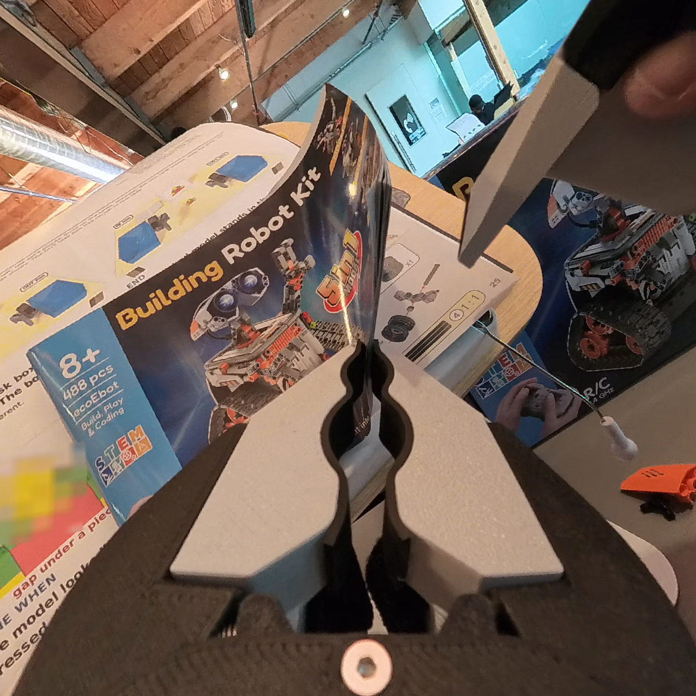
(1) is pixel (x=65, y=233) behind pixel (x=401, y=445) depth-wise
(yes/no)
Solution: yes
(2) What's the additional depth of pixel (x=19, y=212) compared with pixel (x=478, y=544)?
Solution: 497 centimeters
(3) How far does pixel (x=641, y=413) lie from the point of view of this shot?
Solution: 29 centimeters
